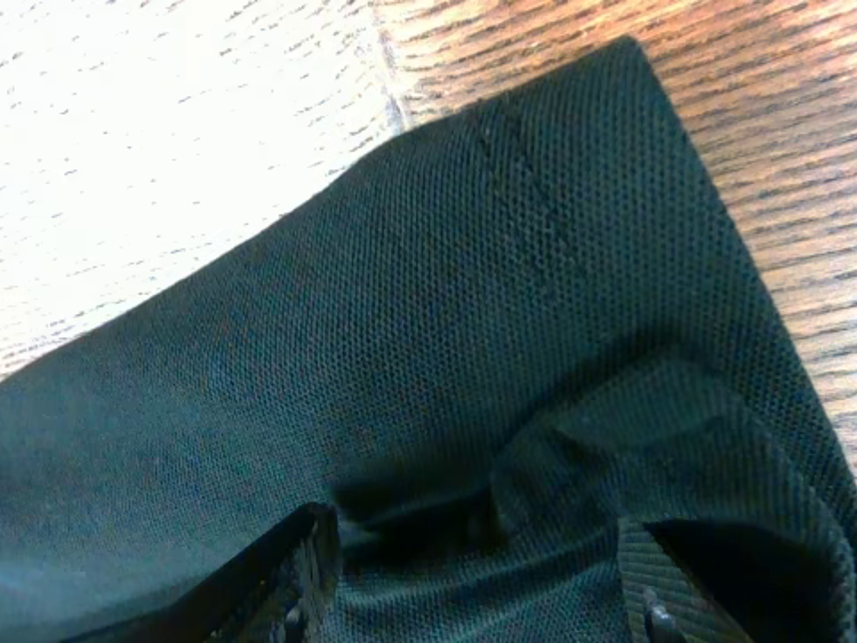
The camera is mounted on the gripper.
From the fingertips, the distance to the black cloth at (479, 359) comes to 2.8 centimeters.
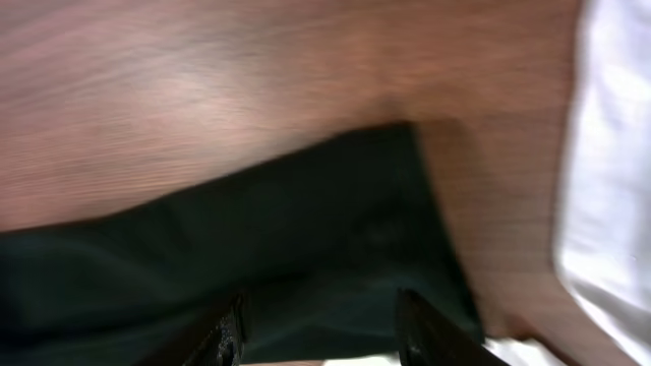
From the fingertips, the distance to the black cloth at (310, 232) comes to 9.9 centimeters.
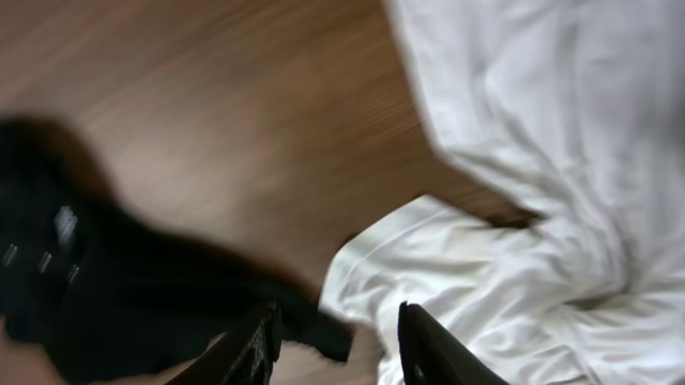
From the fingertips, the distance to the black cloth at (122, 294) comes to 36.0 centimeters.
